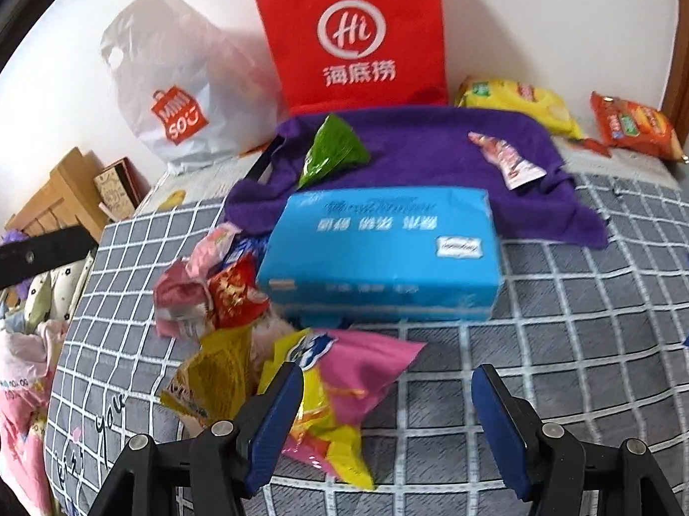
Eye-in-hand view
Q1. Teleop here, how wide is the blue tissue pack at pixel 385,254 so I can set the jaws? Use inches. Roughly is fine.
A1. 4 inches

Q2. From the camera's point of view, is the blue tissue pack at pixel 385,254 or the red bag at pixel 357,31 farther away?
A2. the red bag

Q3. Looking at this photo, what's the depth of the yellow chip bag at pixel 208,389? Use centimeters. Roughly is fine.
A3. 14 centimeters

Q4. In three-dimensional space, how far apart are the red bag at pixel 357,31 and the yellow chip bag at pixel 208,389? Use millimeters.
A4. 392 millimeters

